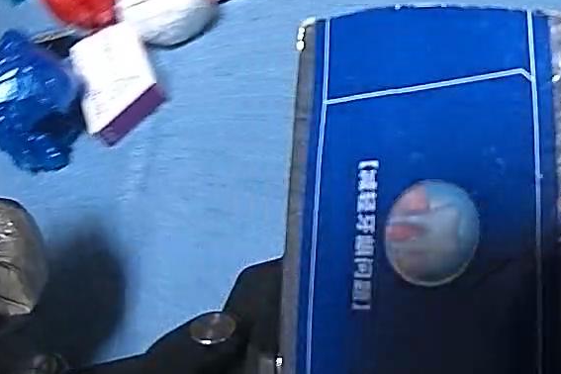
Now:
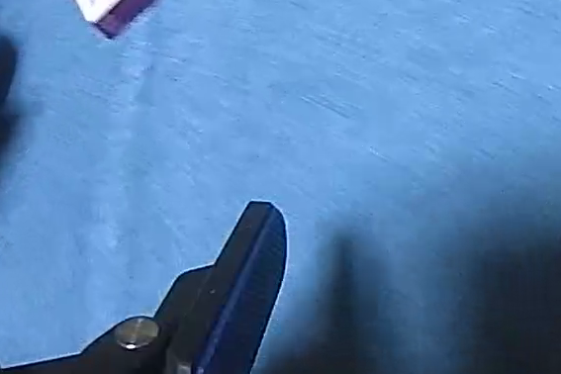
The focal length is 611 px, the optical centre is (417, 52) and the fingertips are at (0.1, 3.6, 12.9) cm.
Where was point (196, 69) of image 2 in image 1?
[183, 167]
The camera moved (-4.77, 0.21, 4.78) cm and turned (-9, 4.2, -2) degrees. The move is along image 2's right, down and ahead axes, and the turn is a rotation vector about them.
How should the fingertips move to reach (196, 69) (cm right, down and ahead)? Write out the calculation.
In image 1: (183, 167)
Lens distortion: too large to triangulate
Depth ≈ 21.3 cm
Right of the camera ≈ -8.1 cm
Down from the camera ≈ 0.6 cm
From the fingertips = (right, down, depth) - fingertips = (-8.1, 0.6, 21.3) - (0.1, 3.6, 12.9) = (-8.2, -3.0, 8.4) cm
Between the fingers? no
